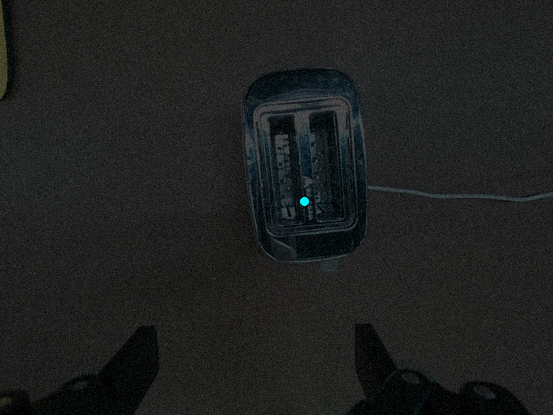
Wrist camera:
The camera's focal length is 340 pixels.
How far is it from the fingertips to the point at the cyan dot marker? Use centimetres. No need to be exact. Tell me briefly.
29 centimeters in a straight line.
